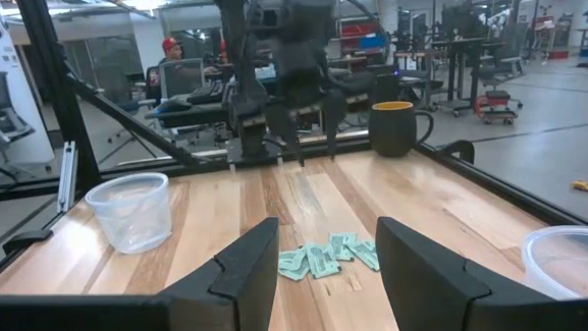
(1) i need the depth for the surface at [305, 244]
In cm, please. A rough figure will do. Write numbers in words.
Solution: forty-four centimetres
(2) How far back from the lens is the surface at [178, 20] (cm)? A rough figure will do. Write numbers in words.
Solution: three hundred eighty-eight centimetres
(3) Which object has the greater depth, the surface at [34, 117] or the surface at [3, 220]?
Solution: the surface at [34, 117]
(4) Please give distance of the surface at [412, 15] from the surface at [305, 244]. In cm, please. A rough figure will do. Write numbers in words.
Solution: four hundred fifteen centimetres
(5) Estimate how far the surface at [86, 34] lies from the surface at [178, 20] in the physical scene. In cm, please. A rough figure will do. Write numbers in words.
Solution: one hundred five centimetres
